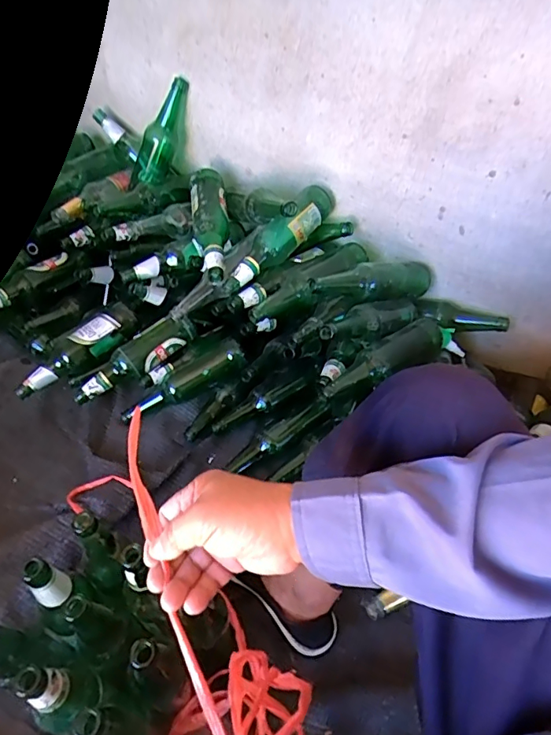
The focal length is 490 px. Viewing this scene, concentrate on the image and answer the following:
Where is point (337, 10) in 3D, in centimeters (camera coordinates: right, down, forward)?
(9.0, -51.8, 71.0)

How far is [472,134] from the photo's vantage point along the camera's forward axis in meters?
0.732

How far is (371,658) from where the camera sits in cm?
69.8

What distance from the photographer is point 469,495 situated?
32.9 centimetres

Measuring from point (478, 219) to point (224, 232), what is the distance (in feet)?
1.447

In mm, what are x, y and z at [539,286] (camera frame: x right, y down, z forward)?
(440, -136, 815)

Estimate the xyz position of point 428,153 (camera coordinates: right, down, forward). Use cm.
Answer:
(24.7, -34.6, 79.0)

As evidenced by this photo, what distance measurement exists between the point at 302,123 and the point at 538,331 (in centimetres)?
55.1

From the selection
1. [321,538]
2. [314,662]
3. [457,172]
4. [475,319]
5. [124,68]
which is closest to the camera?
[321,538]

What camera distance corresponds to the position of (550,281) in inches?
31.56

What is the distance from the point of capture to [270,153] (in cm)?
92.7

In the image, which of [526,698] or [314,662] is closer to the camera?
[526,698]

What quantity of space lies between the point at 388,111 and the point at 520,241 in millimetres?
296

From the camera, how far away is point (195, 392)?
925 mm

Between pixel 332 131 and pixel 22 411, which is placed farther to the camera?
pixel 22 411

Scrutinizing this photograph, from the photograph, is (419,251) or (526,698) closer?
(526,698)

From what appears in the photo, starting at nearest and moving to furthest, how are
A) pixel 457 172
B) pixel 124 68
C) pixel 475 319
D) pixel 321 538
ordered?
pixel 321 538
pixel 457 172
pixel 475 319
pixel 124 68

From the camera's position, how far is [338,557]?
1.146 ft

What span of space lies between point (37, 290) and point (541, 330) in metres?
0.974

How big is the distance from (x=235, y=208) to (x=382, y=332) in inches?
14.94

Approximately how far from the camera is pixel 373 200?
87.5 centimetres

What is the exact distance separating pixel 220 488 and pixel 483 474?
0.612 feet

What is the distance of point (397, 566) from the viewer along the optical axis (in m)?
0.341
